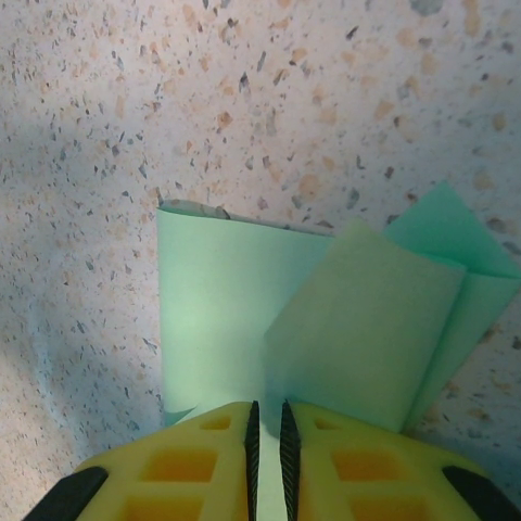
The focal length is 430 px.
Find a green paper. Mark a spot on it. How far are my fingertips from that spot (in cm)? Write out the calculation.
Where the fingertips would meet: at (272, 422), depth ≈ 9.3 cm
Green paper: at (353, 342), depth ≈ 7.8 cm
Forward = object depth - fingertip depth = 7.8 - 9.3 = -1.5 cm
Right of the fingertips ≈ 1.5 cm
Down from the fingertips ≈ -2.0 cm
Straight-line distance = √(forward² + right² + down²) = √((-1.5)² + 1.5² + (-2.0)²) = 2.9 cm
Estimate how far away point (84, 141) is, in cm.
12.2
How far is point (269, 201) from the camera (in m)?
0.084
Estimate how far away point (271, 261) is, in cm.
8.6
